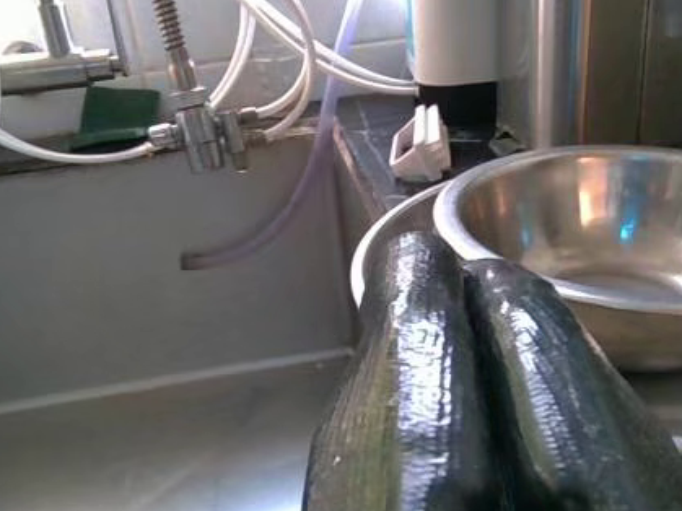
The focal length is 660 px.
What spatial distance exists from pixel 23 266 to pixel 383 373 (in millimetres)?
563

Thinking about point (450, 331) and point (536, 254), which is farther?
point (536, 254)

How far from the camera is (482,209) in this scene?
0.231m

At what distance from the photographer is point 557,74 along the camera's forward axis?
1.149ft

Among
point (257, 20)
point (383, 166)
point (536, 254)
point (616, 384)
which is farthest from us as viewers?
point (257, 20)

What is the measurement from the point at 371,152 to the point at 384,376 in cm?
38.2

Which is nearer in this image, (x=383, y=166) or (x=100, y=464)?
(x=383, y=166)

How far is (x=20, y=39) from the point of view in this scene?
53.2 centimetres

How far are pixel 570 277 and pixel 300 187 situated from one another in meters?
0.344

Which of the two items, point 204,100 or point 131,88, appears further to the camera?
point 131,88

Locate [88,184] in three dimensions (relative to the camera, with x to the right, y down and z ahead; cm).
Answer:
(-20.4, -5.8, 53.7)

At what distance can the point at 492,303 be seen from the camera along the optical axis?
78 mm

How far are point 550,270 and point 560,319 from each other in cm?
16.9

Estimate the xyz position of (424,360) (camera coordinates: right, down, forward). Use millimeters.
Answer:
(8, 10, 65)

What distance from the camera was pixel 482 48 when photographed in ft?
1.471

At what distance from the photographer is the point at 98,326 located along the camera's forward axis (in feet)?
1.944

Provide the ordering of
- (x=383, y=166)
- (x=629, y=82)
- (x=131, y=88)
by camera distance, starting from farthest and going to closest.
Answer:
(x=131, y=88) > (x=383, y=166) > (x=629, y=82)

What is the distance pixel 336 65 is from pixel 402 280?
17.98 inches

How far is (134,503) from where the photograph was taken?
1.679ft

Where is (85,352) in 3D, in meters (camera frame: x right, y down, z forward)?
(-0.230, 0.087, 0.602)

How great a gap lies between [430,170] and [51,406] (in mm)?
440

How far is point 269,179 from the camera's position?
55.1 centimetres

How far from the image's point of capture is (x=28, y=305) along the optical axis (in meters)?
0.575
